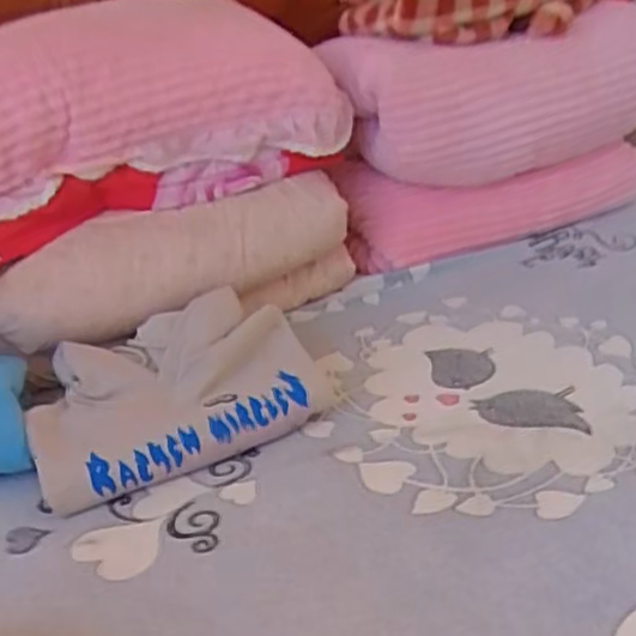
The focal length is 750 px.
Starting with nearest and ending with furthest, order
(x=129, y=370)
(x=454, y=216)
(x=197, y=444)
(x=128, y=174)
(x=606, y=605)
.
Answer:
1. (x=606, y=605)
2. (x=197, y=444)
3. (x=129, y=370)
4. (x=128, y=174)
5. (x=454, y=216)

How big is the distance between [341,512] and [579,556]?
0.25 metres

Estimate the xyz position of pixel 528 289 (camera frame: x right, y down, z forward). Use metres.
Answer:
(0.347, -0.047, 1.226)

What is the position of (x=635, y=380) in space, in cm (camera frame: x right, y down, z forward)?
(41.9, 8.2, 97.1)

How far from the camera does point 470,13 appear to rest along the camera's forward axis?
1242mm

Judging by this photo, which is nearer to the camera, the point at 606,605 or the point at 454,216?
the point at 606,605

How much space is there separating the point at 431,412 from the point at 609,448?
229 mm

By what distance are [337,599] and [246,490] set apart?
20.8cm

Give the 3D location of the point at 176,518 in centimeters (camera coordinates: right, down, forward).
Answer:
(-15.9, 22.6, 84.7)

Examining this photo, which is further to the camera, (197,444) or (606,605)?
(197,444)

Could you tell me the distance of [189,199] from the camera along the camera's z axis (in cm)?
121.5

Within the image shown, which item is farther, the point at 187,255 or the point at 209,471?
the point at 187,255

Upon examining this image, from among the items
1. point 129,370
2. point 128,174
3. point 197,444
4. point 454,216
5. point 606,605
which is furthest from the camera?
point 454,216

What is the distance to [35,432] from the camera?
923mm

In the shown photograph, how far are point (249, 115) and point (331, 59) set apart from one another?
25.6 centimetres

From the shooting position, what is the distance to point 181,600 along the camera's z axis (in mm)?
734

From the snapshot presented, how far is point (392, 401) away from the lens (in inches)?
39.57

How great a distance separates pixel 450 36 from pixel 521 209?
324 millimetres

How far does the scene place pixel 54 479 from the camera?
34.61 inches

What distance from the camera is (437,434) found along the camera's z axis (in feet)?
3.03

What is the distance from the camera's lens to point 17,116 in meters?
1.07

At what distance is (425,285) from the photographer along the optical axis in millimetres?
1292

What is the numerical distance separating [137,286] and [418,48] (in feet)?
1.96
